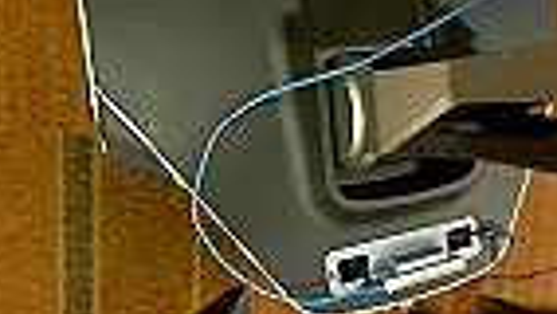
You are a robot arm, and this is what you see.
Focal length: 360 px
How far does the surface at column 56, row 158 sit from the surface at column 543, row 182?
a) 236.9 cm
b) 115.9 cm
b
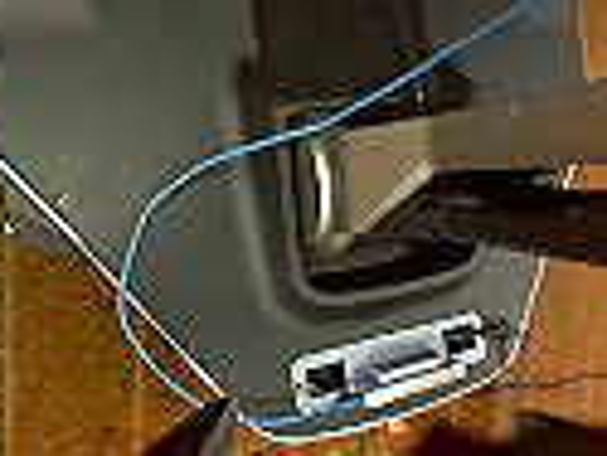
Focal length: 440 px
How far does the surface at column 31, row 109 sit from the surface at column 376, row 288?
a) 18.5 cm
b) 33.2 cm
b
